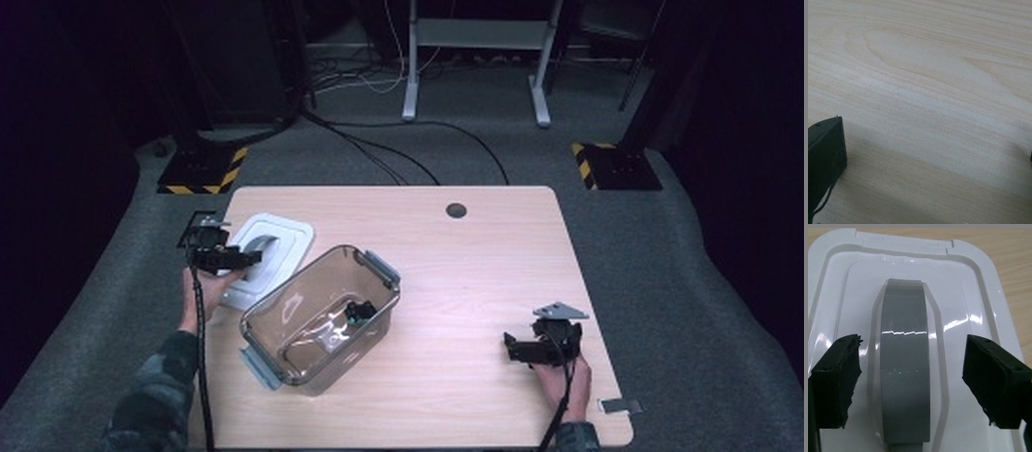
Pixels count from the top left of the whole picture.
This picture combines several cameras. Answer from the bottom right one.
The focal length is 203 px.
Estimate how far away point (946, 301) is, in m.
0.170
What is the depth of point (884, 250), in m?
0.180
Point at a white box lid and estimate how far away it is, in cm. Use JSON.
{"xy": [838, 312], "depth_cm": 15.4}
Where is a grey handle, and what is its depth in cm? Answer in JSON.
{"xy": [903, 363], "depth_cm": 9.6}
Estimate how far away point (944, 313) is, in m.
0.166
